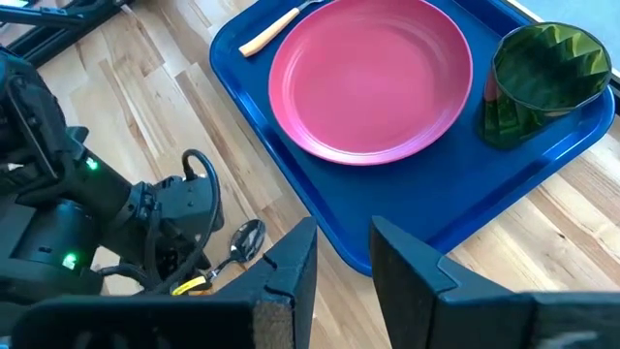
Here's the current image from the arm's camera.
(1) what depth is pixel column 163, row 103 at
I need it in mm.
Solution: 498 mm
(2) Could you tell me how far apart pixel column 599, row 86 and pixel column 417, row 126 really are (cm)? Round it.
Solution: 17 cm
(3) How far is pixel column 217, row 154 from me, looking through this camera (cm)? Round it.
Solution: 45 cm
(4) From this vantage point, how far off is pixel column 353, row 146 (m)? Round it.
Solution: 0.39 m
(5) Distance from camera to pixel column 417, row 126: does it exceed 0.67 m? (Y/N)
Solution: N
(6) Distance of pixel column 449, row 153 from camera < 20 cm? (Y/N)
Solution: N
